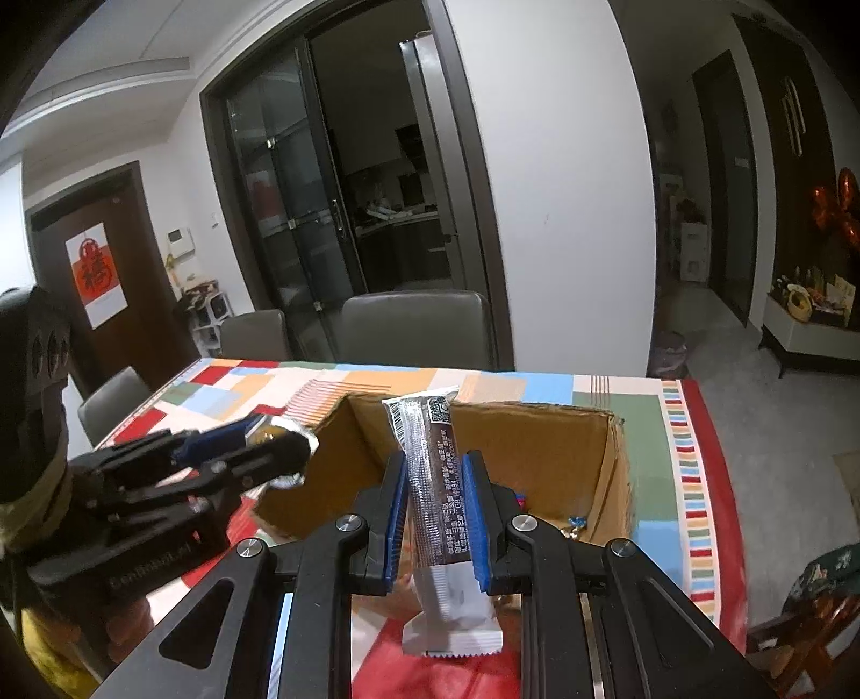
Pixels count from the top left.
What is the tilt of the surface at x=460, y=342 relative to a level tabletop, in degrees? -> 62
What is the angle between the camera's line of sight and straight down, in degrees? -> 64
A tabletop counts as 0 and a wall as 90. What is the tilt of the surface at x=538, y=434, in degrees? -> 90
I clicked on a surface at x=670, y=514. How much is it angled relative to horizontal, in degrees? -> 0
